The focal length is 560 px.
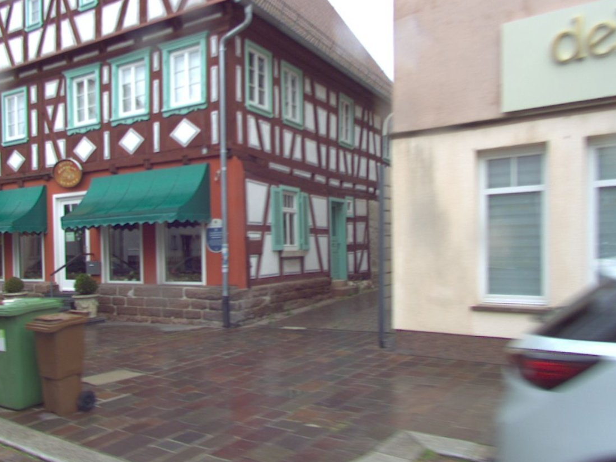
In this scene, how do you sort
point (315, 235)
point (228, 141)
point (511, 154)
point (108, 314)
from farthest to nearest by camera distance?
point (315, 235) > point (108, 314) > point (228, 141) > point (511, 154)

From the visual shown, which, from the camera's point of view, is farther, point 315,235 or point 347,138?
point 347,138

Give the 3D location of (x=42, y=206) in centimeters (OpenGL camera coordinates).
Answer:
(-638, 61, -1274)

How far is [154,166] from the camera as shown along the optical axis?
1134 cm

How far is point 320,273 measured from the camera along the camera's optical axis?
545 inches

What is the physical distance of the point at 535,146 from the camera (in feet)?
23.0

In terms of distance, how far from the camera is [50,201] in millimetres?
12759

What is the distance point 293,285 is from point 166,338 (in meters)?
3.04

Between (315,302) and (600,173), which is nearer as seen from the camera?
(600,173)

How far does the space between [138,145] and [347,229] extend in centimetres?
644

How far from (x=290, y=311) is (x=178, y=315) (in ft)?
7.70

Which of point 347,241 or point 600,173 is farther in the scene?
point 347,241

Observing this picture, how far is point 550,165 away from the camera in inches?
274

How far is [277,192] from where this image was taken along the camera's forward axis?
11916 millimetres

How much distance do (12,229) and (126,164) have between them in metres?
3.17

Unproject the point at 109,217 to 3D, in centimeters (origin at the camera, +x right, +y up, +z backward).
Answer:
(-388, 26, -1054)

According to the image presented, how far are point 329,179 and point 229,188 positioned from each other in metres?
4.55

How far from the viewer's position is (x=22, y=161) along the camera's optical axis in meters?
13.1

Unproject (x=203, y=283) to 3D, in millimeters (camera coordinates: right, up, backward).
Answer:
(-2051, -990, -10766)

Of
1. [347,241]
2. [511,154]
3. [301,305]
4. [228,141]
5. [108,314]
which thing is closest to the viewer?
[511,154]

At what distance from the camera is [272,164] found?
465 inches

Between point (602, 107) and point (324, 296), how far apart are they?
27.4ft

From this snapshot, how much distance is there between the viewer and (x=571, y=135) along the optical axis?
6718mm
